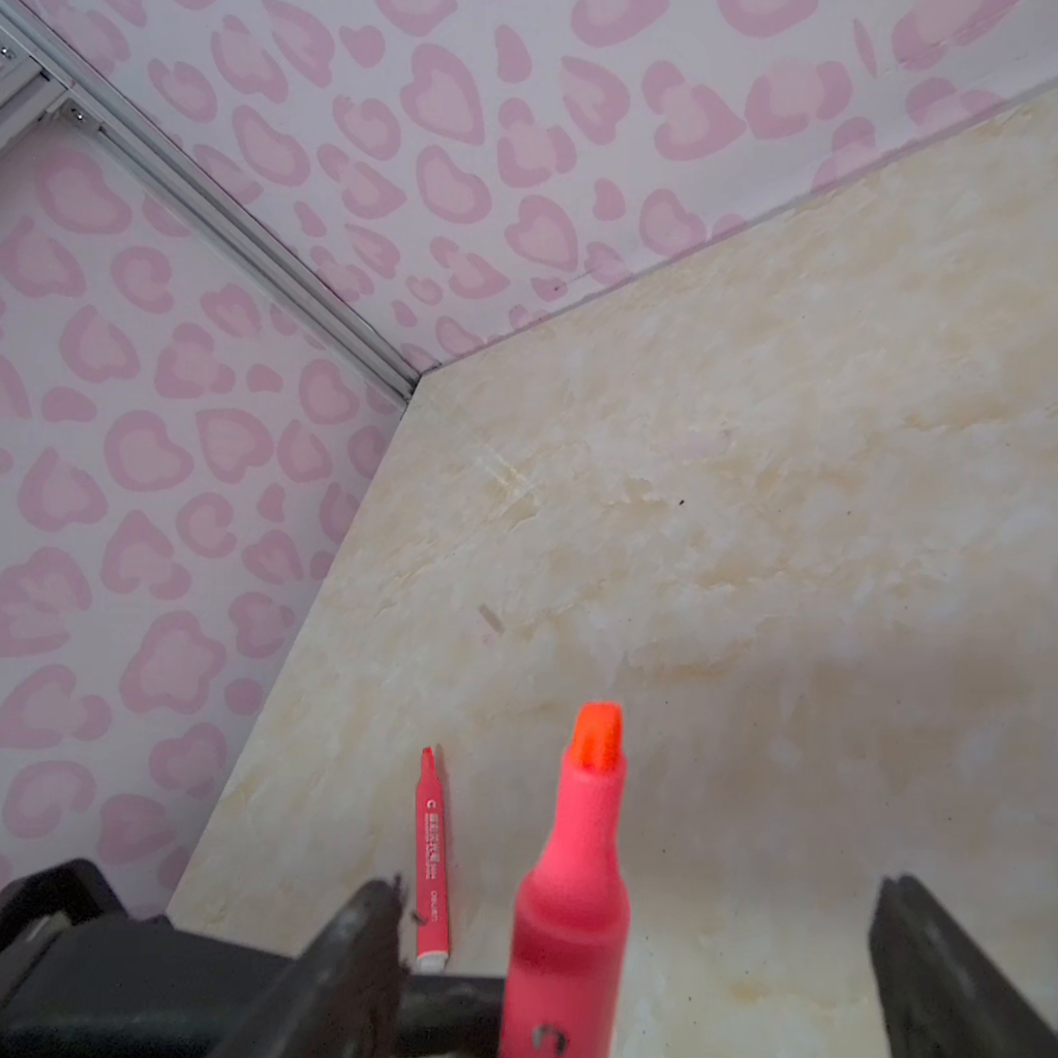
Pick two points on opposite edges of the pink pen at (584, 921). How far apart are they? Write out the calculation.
True size ≈ 1.5 cm
Edges: (515, 910), (628, 928)
Size in the image = √((628 − 515)² + (928 − 910)²) = 114 px
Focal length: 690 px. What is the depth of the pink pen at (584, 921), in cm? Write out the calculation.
Depth = focal length × true size / size in the image = 690 × 1.5 / 114 = 9.1 cm
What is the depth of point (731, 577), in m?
0.374
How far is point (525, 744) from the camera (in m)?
0.402
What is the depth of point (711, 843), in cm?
30.4
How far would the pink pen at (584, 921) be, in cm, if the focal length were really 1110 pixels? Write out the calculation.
Depth = focal length × true size / size in the image = 1110 × 1.5 / 114 = 14.6 cm
